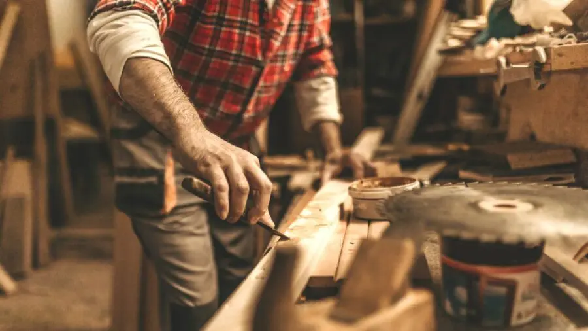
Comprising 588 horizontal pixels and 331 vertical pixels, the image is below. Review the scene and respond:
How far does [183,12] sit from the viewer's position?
155 centimetres

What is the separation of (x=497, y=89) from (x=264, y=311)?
1.41 metres

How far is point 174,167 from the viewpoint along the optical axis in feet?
5.90

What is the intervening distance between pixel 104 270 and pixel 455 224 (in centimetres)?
356

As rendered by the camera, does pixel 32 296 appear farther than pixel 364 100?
No

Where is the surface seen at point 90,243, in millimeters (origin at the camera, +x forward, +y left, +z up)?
(4395, 1752, -672)

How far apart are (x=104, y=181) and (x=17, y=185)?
2.43 meters

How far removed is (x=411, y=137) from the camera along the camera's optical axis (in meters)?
3.77

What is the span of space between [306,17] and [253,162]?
104 centimetres

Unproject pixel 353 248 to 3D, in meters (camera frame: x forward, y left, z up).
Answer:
(1.11, -0.13, -0.18)

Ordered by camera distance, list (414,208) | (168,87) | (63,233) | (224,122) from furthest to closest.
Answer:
(63,233) > (224,122) > (168,87) > (414,208)

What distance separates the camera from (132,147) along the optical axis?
5.57ft

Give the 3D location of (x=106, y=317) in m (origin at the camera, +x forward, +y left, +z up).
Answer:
(3.05, 1.12, -0.91)

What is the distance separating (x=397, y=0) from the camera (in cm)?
494

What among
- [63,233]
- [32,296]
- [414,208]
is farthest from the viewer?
[63,233]

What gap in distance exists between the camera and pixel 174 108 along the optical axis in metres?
1.14

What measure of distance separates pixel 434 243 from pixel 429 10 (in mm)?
2899

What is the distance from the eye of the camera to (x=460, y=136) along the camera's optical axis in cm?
333

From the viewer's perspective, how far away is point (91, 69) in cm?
498

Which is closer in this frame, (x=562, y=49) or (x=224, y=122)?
(x=562, y=49)

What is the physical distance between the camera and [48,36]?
3510 millimetres

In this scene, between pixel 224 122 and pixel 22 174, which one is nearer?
pixel 224 122

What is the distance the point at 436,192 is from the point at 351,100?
3.10 metres
